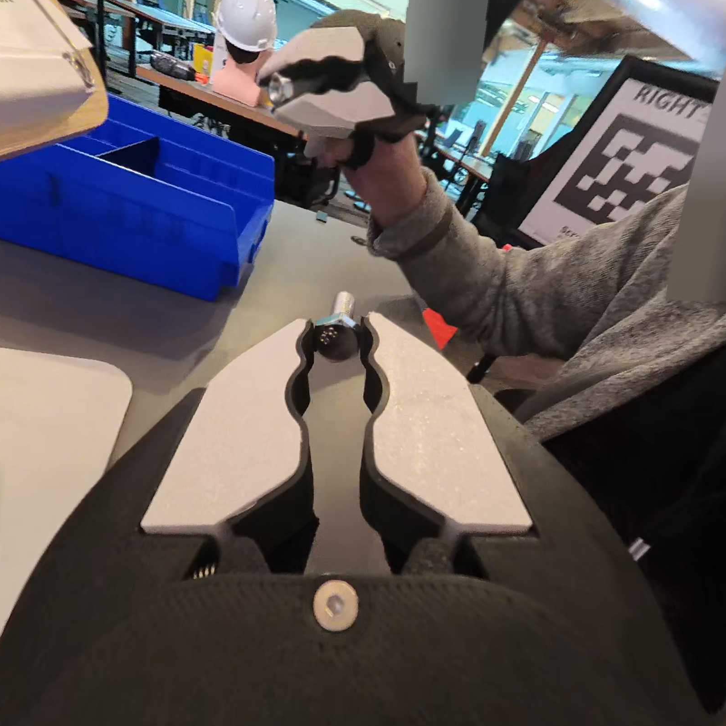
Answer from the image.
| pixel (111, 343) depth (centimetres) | 26.0 |
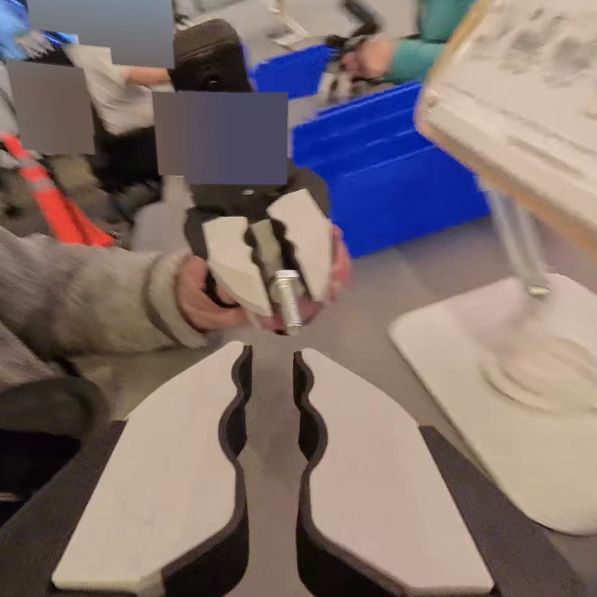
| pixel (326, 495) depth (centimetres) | 7.3 |
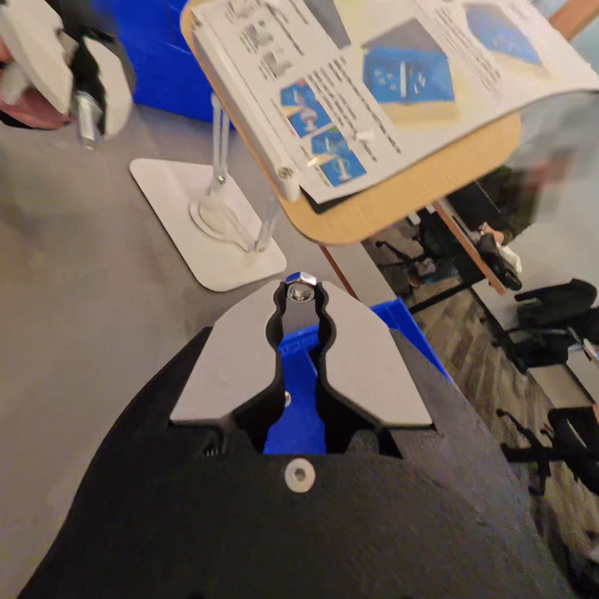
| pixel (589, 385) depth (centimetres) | 374.2 |
